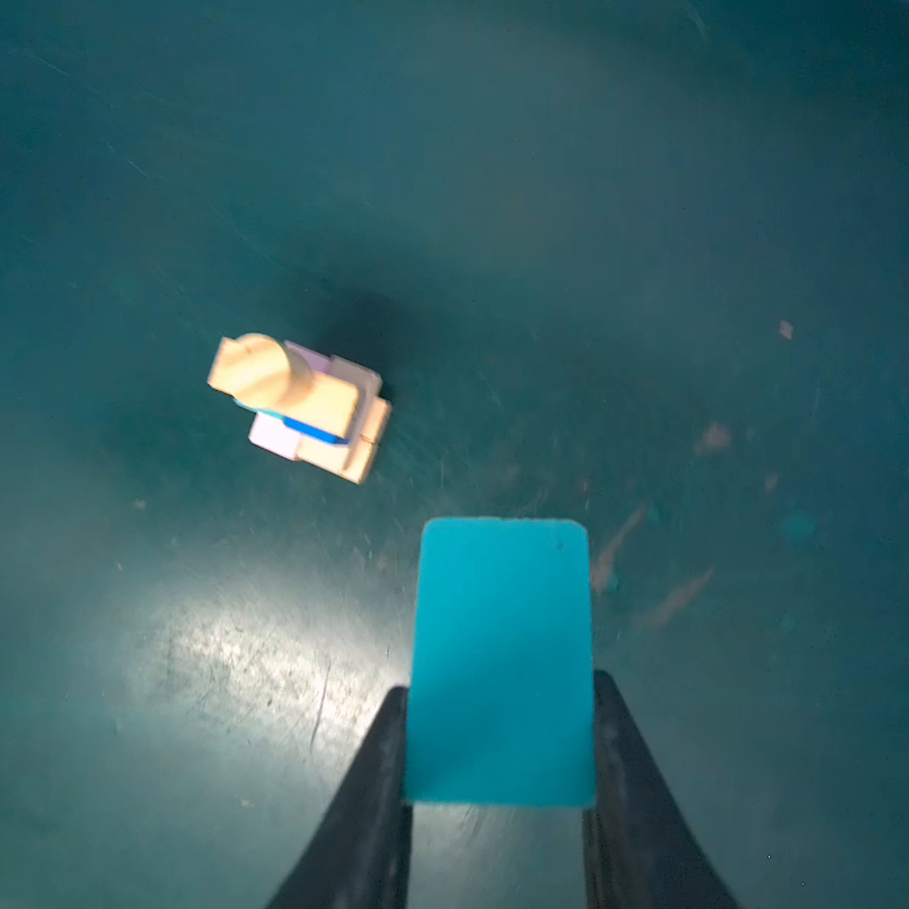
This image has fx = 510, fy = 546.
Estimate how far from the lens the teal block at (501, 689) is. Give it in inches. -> 3
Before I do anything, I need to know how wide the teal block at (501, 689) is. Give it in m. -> 0.03
